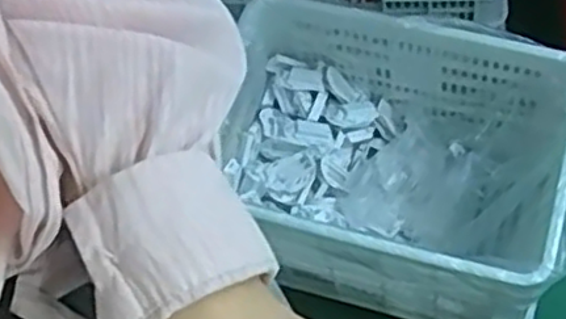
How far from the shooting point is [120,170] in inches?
12.68

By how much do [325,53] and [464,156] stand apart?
0.289 m

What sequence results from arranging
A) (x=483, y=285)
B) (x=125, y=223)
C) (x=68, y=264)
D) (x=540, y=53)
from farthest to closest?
1. (x=540, y=53)
2. (x=483, y=285)
3. (x=68, y=264)
4. (x=125, y=223)

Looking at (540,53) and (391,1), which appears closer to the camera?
(540,53)

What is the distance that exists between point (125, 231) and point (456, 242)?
102.9 cm

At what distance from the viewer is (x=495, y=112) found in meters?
1.342

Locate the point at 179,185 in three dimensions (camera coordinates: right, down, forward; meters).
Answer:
(-0.040, 0.010, 0.327)

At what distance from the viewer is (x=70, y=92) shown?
0.330m

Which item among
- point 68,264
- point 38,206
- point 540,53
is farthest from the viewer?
point 540,53

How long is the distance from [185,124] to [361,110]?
1067 mm

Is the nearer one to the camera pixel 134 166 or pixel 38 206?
pixel 38 206

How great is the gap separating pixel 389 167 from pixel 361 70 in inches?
6.74

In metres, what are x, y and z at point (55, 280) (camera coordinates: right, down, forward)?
(-0.099, 0.052, 0.376)

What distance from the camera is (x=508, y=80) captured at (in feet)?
4.142

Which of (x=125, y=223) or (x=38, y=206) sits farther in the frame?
(x=125, y=223)

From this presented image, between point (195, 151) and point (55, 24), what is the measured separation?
73 mm

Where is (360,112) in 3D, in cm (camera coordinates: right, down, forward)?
(13.4, -8.1, 140.7)

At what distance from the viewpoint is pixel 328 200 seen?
1.359 m

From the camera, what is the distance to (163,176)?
12.83 inches

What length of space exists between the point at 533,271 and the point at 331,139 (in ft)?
1.503

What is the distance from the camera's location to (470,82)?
131.0cm

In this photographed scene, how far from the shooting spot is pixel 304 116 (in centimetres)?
138.0

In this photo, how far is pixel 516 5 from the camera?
1467 mm
